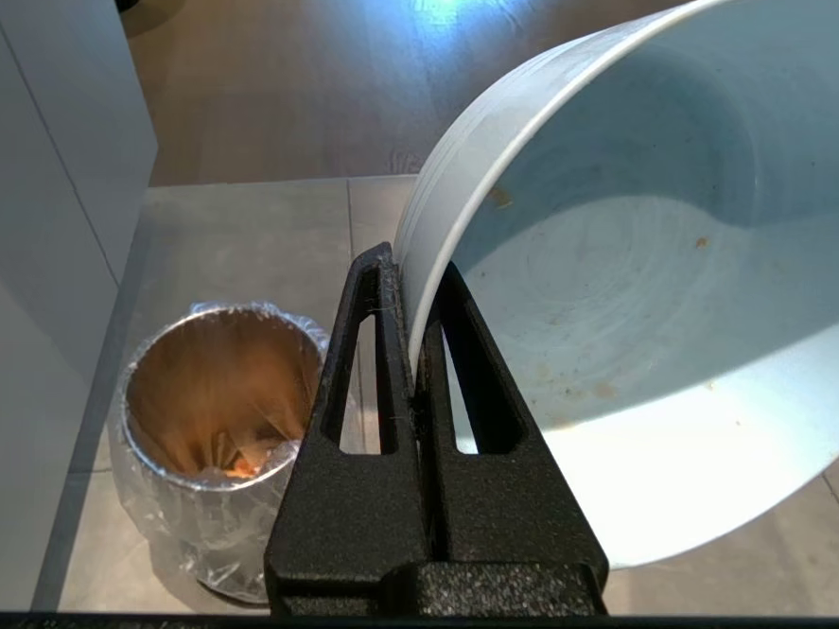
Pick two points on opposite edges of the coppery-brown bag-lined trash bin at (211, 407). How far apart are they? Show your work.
Real size ≈ 24.4 cm
Endpoints: (177, 553), (236, 304)
Size in the image = sqrt((236 - 177)^2 + (553 - 304)^2) = 256 px
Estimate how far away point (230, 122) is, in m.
1.34
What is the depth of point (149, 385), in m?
0.61
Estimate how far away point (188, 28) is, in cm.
162.9
